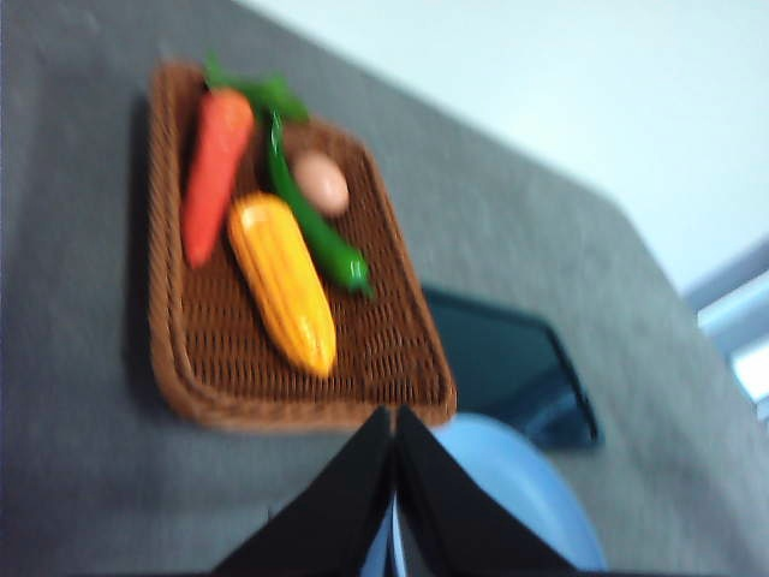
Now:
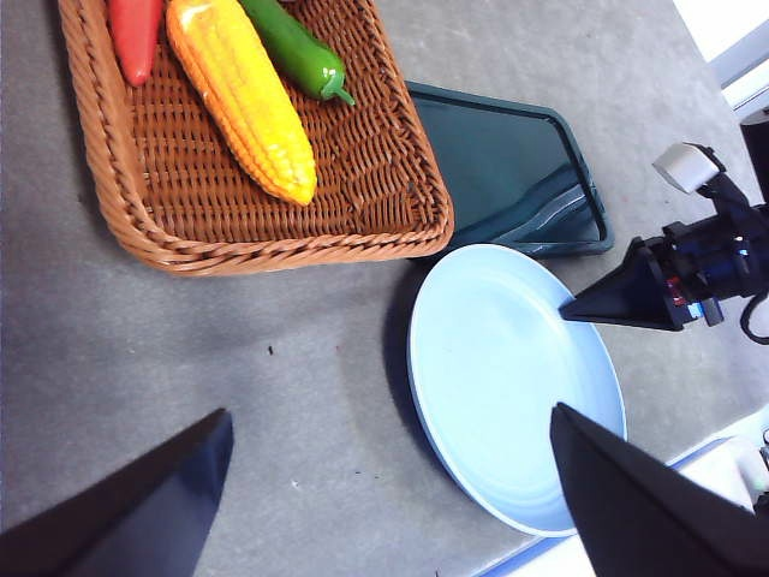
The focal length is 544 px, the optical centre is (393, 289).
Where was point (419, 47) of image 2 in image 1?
[429, 260]
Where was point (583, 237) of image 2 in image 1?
[574, 435]
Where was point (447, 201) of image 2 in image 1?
[451, 383]
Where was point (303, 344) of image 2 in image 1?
hidden
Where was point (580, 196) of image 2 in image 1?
[571, 396]
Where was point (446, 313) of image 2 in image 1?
hidden
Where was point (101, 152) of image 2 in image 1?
[162, 312]
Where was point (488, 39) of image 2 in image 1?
[485, 255]
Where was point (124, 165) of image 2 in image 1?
[178, 325]
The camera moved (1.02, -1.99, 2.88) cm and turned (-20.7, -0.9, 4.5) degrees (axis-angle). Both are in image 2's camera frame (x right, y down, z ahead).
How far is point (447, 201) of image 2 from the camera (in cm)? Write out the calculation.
Match in image 1: (451, 383)
Lens distortion: small
With the camera's turn undone = (451, 383) rotated by (20.7, 0.9, -4.5) degrees = (459, 179)
Disparity in y = 179 - 201 = -22 px
Pixels from centre = 179 - 289 = -110 px
Depth = (focal length * move down - pixels from centre * move ahead) / disparity = (544 * (-1.99) - (-110) * 2.88) / (-22) = (-1082.56 - (-316.8)) / (-22) = -765.76 / (-22) = 34.8 cm
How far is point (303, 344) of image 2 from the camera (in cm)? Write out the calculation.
Match in image 1: hidden, so can't triangulate
Estimated depth ~ 32.0 cm
